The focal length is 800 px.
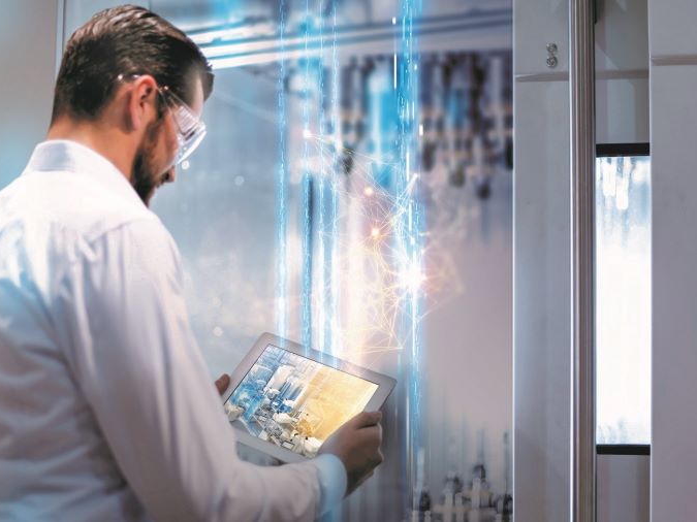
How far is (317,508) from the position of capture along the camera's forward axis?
0.94 m

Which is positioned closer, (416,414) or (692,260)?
(692,260)

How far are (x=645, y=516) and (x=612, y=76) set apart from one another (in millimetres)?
791

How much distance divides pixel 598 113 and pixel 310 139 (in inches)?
29.5

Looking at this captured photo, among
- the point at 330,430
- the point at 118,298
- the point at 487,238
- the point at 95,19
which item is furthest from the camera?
the point at 487,238

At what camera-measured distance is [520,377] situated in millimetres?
1464

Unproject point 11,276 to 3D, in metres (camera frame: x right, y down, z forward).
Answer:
(-0.34, 0.02, 0.81)

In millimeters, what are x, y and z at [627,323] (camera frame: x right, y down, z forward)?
(506, 113, 1440)

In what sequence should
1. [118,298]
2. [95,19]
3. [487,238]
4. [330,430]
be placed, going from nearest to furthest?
[118,298], [95,19], [330,430], [487,238]

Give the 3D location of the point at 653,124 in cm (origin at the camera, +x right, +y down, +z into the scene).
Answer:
(46, -21, 121)

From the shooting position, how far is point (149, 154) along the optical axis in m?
1.02

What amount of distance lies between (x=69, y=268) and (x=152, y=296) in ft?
0.28

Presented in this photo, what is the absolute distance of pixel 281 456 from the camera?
1.33 meters

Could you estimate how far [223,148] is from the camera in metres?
2.00

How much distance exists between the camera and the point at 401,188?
190cm

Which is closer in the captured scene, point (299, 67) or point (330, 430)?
point (330, 430)

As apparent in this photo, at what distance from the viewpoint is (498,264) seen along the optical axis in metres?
1.83

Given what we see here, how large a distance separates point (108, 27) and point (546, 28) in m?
0.82

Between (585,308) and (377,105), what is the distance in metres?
0.89

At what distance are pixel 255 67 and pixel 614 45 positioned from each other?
917mm

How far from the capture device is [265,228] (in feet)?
6.43

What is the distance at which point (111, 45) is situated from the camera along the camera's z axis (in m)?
0.99

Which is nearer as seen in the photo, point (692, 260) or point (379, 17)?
point (692, 260)
